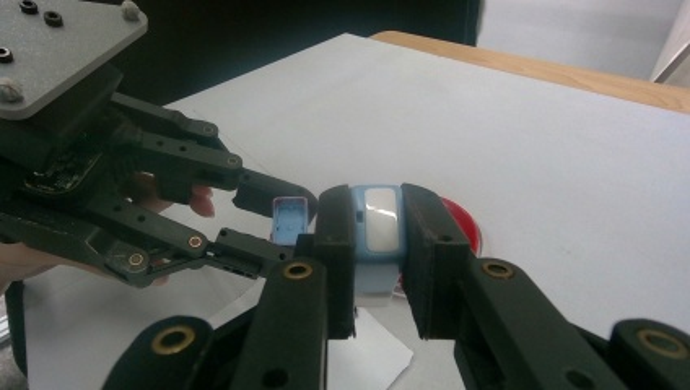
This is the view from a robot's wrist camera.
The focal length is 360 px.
Question: Depth estimate for the blue box near (375,233), please.
A: 9cm
B: 5cm
Answer: A

Question: Depth estimate for the spot at (82,246), please.
A: 39cm
B: 22cm
C: 13cm
D: 7cm
Answer: C

Question: Depth estimate for the spot at (519,23), please.
A: 148cm
B: 75cm
Answer: A

Question: Depth estimate for the spot at (542,25), please.
A: 68cm
B: 99cm
C: 143cm
Answer: C

Question: Depth estimate for the spot at (406,25), please.
A: 240cm
B: 122cm
Answer: B

Question: Depth estimate for the spot at (650,47), please.
A: 127cm
B: 235cm
C: 437cm
D: 811cm
Answer: A

Question: Which of the spot at (427,86) and the spot at (103,307) is at the front, depth-wise?
A: the spot at (427,86)
B: the spot at (103,307)
Answer: B

Question: What distance is there between the blue box near (375,233) and the spot at (650,47)?
A: 114cm
B: 169cm
Answer: B

